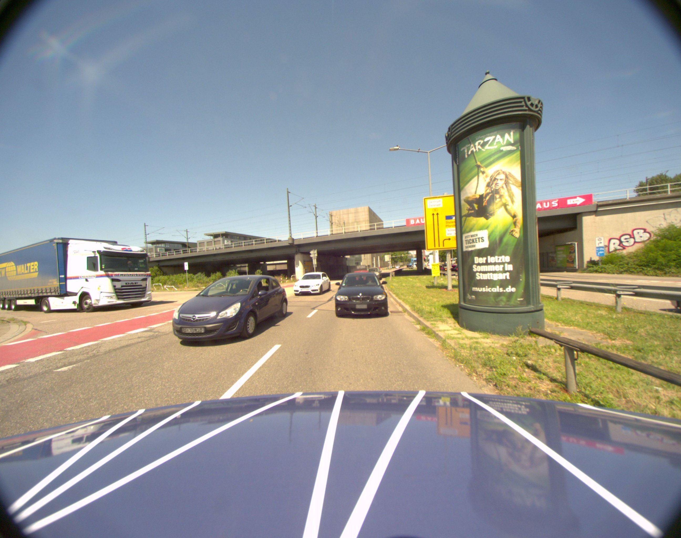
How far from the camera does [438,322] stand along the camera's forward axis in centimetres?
621

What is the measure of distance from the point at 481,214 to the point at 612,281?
72.1 feet

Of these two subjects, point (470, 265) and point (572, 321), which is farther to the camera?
point (572, 321)

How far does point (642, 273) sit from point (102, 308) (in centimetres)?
3660

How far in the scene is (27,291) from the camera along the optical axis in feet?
49.4

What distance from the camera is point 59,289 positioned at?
42.7 feet

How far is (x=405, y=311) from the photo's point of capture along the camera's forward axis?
839 cm

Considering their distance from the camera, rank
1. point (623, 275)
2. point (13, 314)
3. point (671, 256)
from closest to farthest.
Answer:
point (13, 314) → point (671, 256) → point (623, 275)

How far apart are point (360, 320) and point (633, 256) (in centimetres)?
2910

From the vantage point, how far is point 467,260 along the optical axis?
4939mm

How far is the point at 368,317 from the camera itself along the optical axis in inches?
320

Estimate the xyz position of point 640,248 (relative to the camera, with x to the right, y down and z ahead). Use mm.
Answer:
(27859, -2174, 22312)

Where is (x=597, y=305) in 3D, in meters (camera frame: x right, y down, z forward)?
(9.77, 1.28, 9.14)

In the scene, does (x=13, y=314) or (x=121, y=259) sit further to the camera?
(x=13, y=314)

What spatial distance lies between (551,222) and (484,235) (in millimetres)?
30470

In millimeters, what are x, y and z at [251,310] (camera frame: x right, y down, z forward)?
(-2167, 930, 5738)

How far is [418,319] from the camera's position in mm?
6772

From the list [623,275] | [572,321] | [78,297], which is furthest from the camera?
[623,275]

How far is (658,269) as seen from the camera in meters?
18.3

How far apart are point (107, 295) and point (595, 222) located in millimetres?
39300

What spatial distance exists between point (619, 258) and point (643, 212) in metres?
5.06

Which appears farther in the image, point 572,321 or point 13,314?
point 13,314

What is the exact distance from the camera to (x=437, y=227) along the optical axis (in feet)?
43.7
